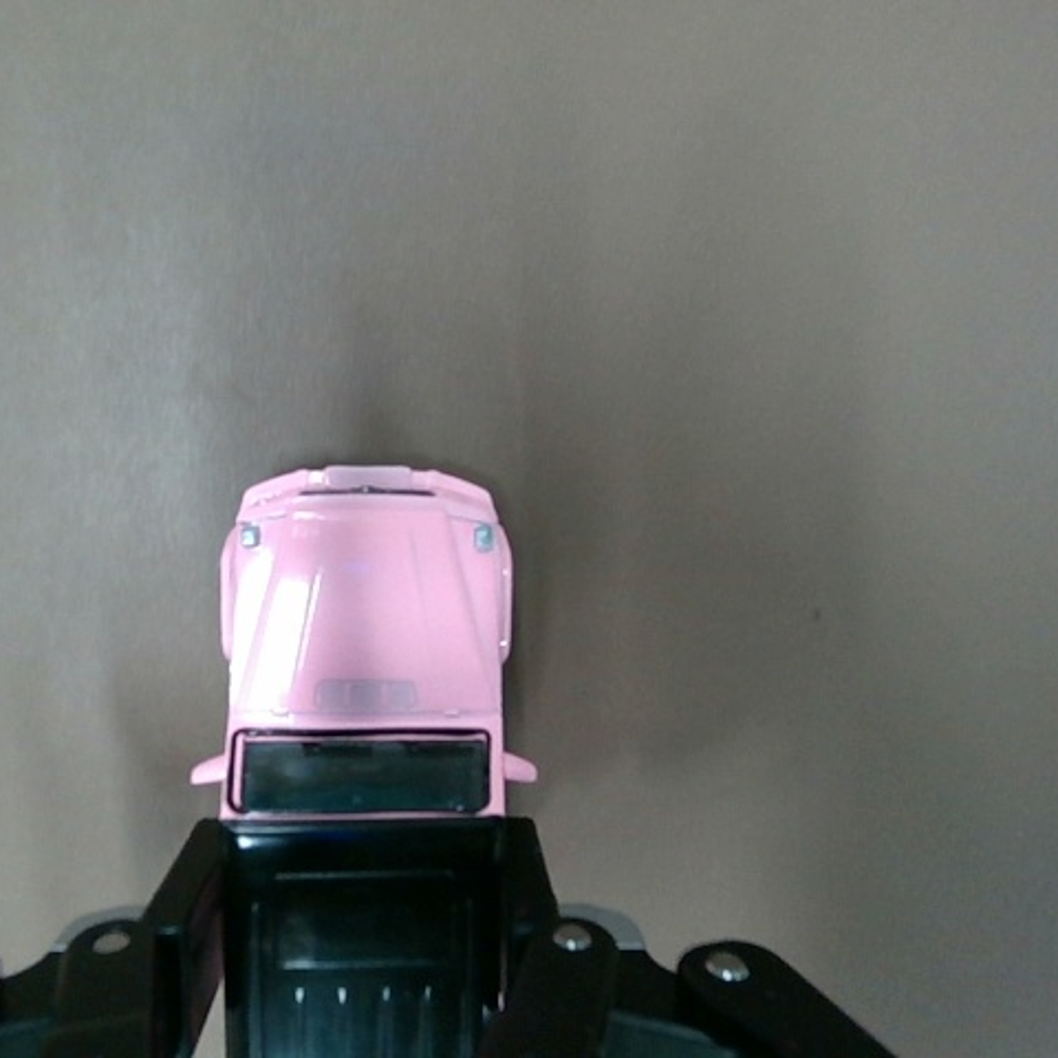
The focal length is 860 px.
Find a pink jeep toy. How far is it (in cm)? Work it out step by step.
Position in the image: (369, 574)
Edge pixels: (363, 468), (363, 814)
Span in pixels = 814 - 468 = 346 px
Physical span ≈ 5.8 cm
Distance = focal length * physical span / span in pixels = 860 * 5.8 / 346 = 14.4 cm
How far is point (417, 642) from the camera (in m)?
0.141
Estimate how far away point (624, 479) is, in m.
0.173
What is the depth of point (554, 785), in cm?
17.9
